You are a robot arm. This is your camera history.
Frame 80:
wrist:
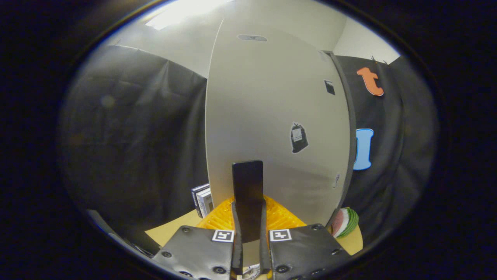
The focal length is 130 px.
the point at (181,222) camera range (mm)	204
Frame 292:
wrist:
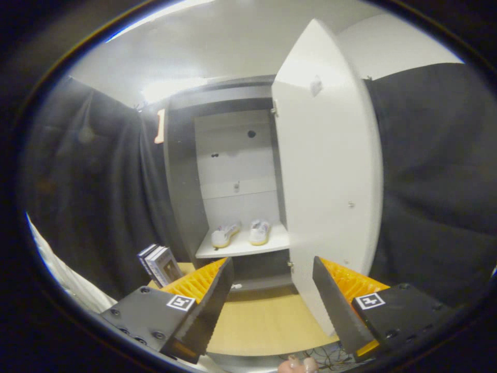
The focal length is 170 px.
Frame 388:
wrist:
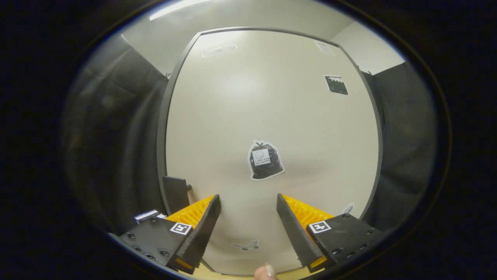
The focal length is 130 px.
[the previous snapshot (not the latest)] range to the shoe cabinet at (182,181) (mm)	594
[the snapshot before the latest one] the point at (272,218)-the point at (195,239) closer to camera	point at (195,239)
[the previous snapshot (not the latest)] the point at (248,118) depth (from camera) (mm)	764
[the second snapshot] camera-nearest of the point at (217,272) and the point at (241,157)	point at (217,272)
